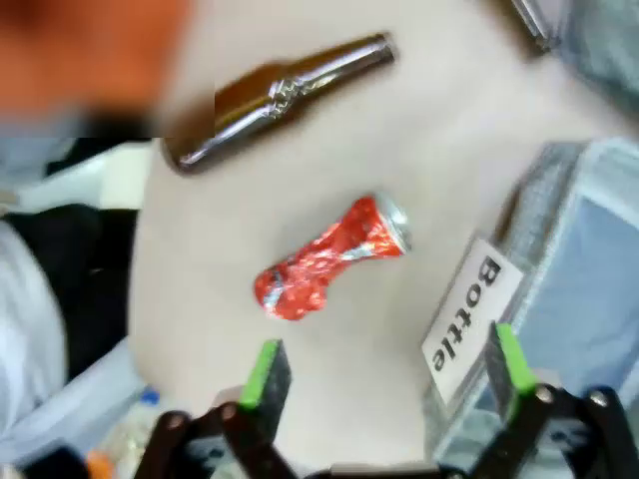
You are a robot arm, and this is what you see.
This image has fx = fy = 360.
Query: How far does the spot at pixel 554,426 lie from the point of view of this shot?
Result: Maybe 7.9 centimetres.
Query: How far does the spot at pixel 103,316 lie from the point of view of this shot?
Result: Maybe 44.1 centimetres.
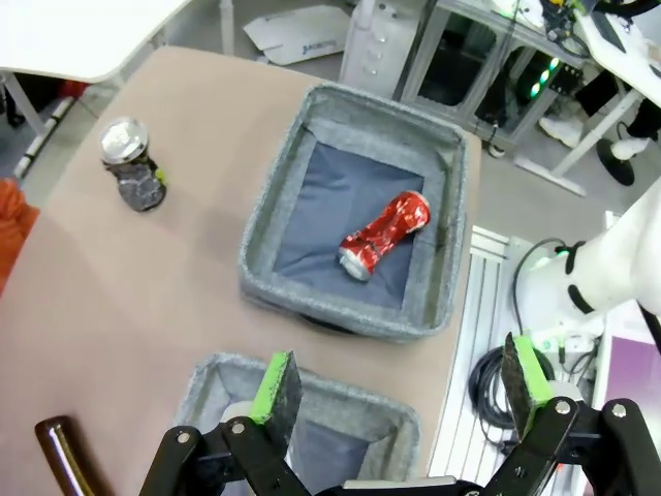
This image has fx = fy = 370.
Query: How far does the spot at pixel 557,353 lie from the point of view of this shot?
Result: Maybe 55.9 centimetres.
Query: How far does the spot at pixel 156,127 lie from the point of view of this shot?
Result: Maybe 49.5 centimetres.
